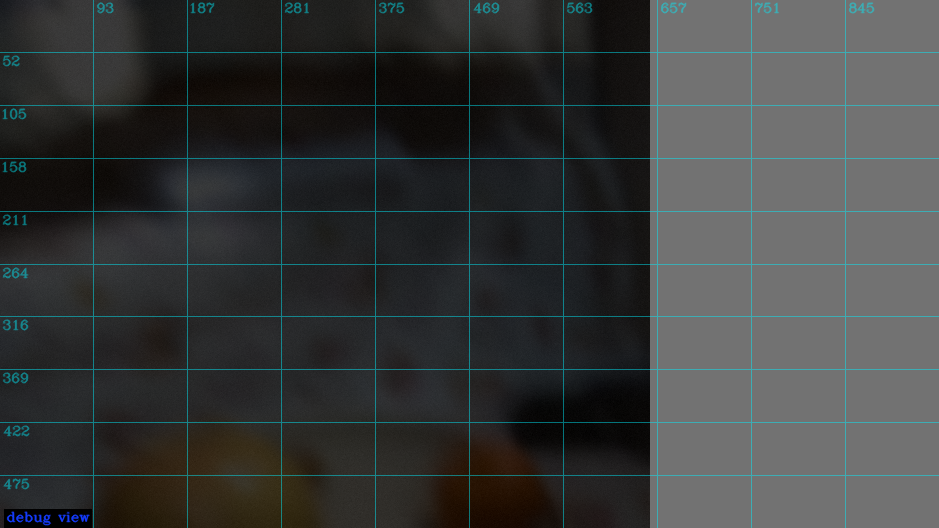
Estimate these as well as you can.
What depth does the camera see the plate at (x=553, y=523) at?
8.9 inches.

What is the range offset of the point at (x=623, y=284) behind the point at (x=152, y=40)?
5.1 inches.

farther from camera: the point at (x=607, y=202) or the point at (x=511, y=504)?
The point at (x=607, y=202).

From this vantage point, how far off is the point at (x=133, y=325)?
11.1 inches.

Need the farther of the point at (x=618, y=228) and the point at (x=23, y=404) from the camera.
The point at (x=618, y=228).

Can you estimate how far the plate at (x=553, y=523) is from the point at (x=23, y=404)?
10.1 inches.

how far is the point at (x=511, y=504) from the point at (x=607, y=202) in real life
11.7 inches.

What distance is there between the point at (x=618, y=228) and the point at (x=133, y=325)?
14.3 inches.

